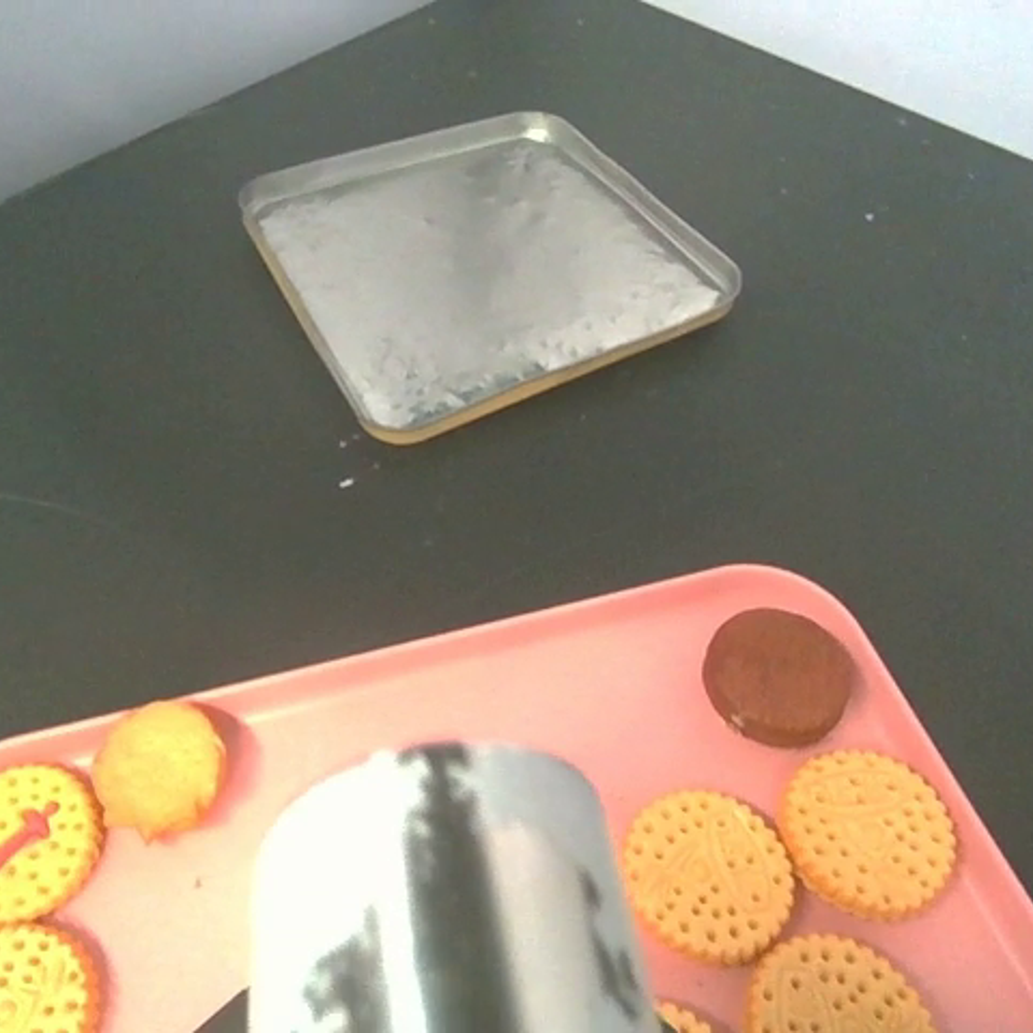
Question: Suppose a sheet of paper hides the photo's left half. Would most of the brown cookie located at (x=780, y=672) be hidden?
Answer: No.

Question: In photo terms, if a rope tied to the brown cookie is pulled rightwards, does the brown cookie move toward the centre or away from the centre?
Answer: Away from the centre.

